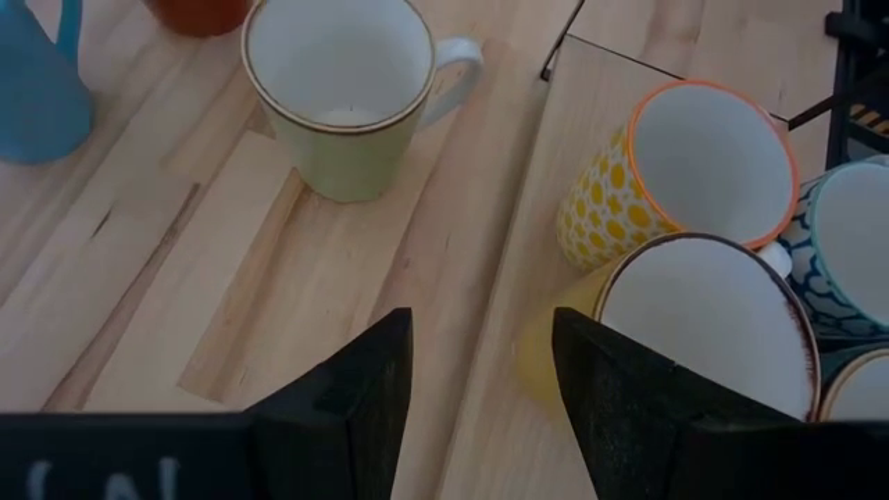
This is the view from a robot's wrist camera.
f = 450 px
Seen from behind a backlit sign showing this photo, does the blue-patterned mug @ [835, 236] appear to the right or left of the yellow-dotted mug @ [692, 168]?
left
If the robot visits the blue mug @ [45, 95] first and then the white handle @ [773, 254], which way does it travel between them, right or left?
right
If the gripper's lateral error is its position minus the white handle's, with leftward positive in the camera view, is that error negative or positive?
positive
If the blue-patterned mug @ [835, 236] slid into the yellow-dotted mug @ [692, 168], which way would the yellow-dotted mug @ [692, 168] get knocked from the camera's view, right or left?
left
